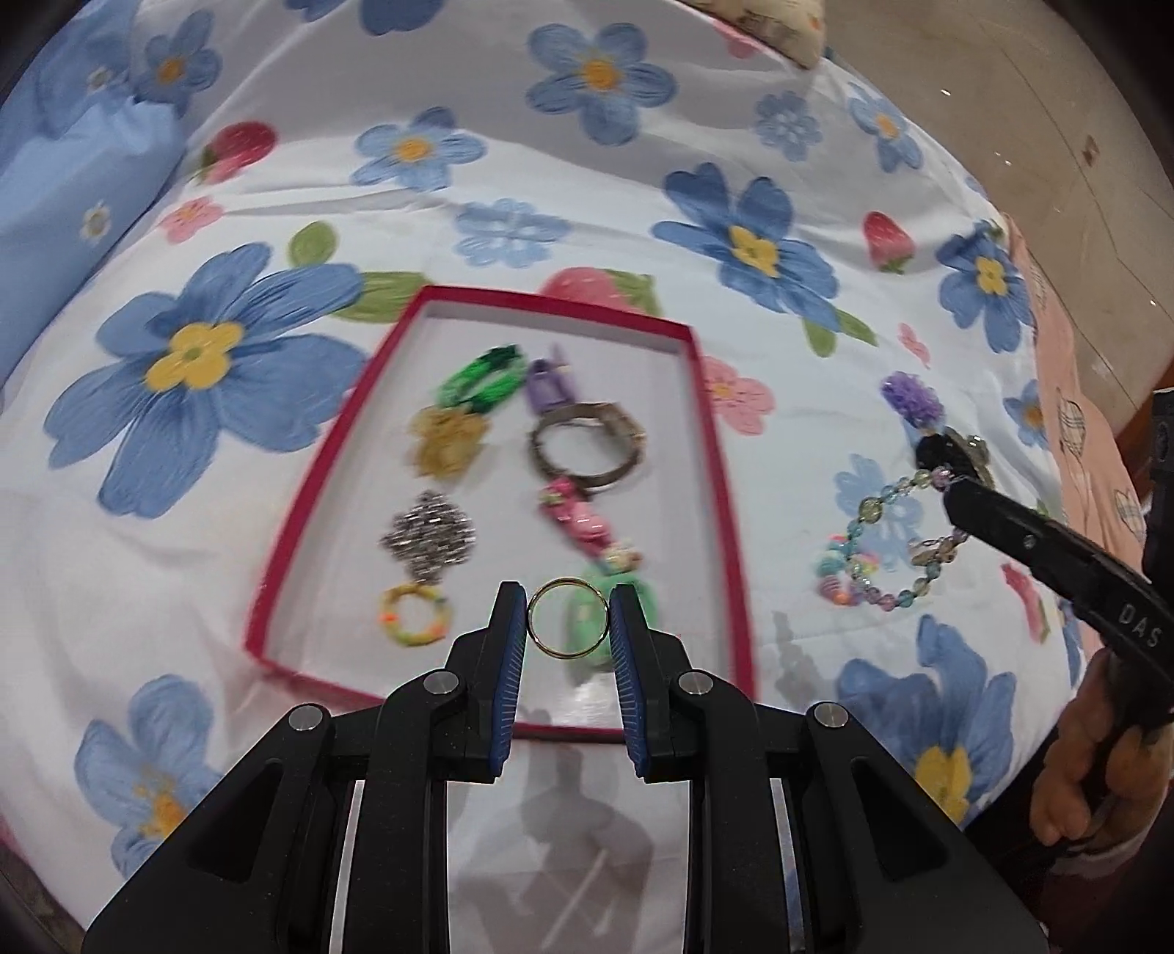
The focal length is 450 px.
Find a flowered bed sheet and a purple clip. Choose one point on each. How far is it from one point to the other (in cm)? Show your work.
Flowered bed sheet: at (593, 150), depth ≈ 42.5 cm
Purple clip: at (552, 389), depth ≈ 28.3 cm
Offset in the image plane ≈ 33.1 cm
Depth offset = 42.5 - 28.3 = 14.2 cm
Total distance = √(offset in the image plane² + depth offset²) = √(33.1² + 14.2²) = 36.0 cm
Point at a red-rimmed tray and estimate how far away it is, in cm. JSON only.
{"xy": [315, 630], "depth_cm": 17.3}
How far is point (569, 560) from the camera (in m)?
0.223
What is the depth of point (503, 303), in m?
0.327
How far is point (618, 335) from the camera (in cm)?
33.9
